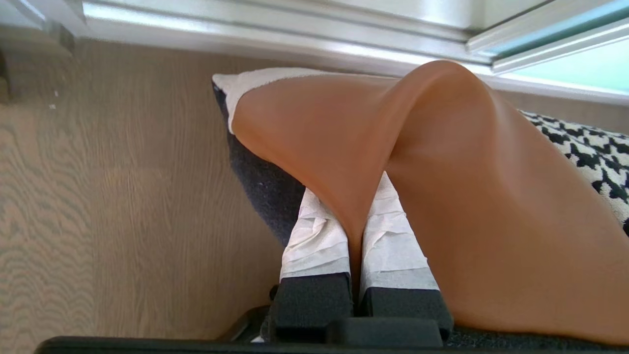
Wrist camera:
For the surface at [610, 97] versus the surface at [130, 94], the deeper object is the surface at [610, 97].
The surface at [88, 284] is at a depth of 56 cm.
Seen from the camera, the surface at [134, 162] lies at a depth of 55 cm.
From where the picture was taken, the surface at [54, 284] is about 54 cm away.
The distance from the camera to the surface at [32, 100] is 50 cm.
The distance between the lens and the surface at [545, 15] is 50 cm.
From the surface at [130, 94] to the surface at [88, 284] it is 34 cm.
